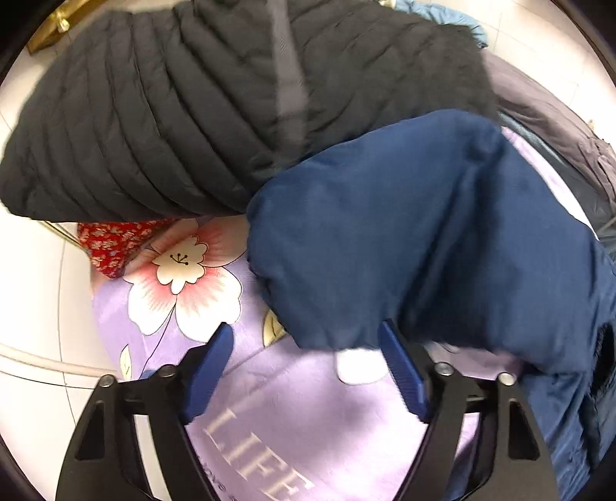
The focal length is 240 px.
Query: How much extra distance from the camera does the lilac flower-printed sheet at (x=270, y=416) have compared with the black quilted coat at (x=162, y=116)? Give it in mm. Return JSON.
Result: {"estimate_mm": 72}
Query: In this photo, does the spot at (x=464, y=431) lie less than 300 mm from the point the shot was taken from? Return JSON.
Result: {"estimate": true}
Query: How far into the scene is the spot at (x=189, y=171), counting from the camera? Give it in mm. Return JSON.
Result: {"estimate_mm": 116}
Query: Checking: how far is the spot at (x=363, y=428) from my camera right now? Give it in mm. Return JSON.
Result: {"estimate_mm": 156}
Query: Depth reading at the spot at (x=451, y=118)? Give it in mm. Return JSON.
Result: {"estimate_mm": 119}
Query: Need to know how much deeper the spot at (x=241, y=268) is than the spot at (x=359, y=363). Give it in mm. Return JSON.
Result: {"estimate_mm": 39}
